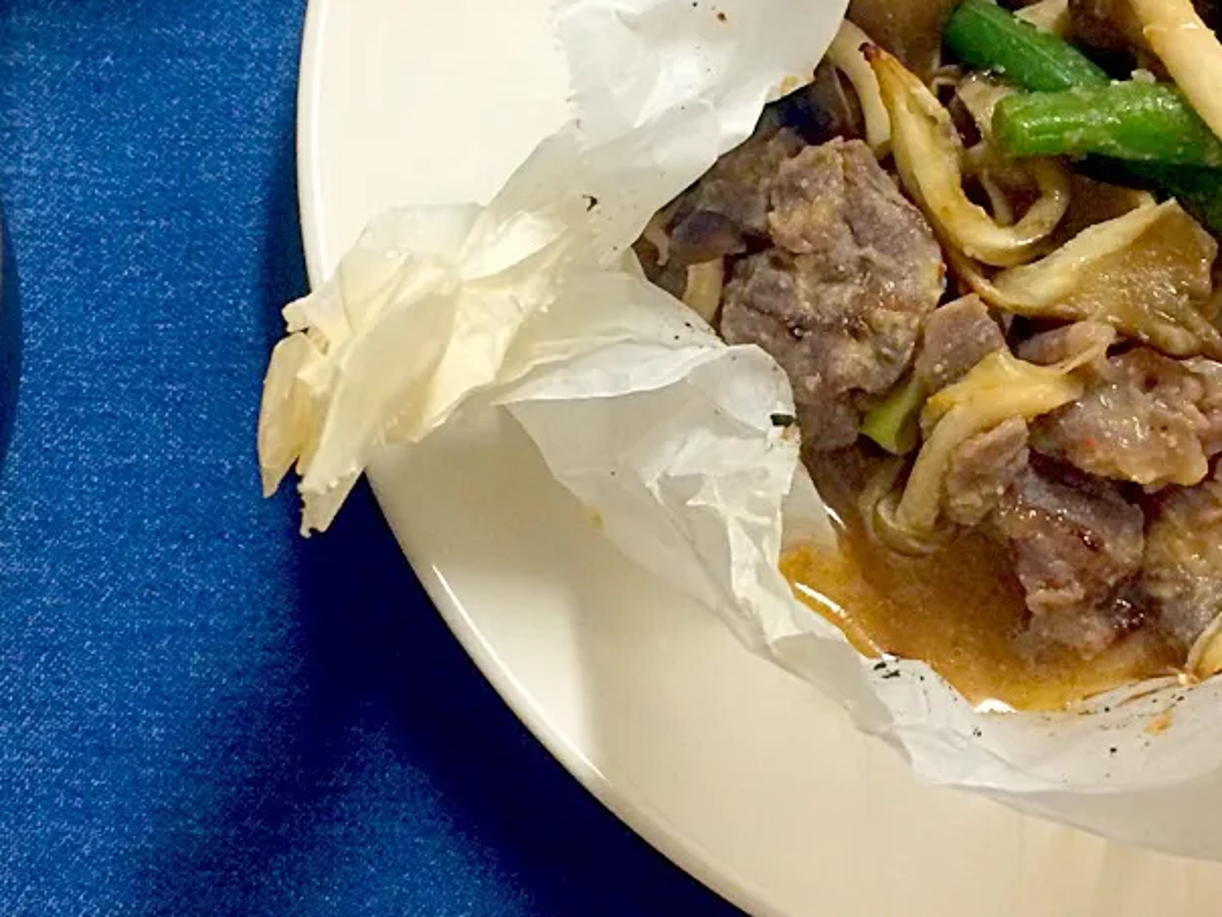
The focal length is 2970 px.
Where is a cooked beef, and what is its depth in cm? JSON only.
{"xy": [836, 284], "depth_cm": 41.7}
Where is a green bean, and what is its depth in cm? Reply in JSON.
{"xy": [1160, 130], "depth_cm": 42.3}
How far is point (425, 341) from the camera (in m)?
0.41
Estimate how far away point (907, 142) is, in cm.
42.8
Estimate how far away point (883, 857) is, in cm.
41.2
